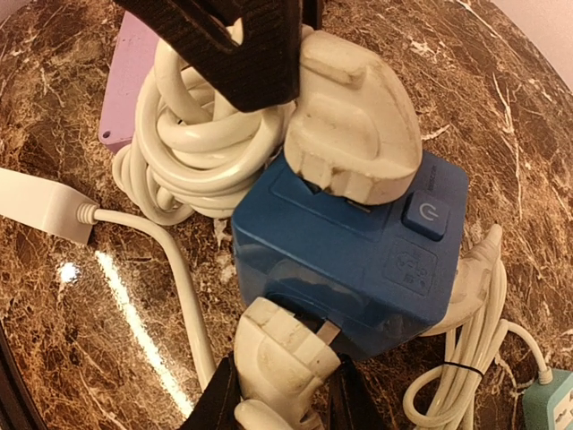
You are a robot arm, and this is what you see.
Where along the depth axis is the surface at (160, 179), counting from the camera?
about 8.8 centimeters
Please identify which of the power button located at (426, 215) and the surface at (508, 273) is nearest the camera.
the power button located at (426, 215)
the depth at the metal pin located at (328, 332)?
about 8.0 centimeters
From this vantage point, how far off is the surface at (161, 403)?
about 16.4 centimeters
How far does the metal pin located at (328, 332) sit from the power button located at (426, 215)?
about 4.1 centimeters
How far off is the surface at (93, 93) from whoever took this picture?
about 22.4 centimeters
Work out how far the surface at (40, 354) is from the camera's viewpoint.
about 16.4 centimeters
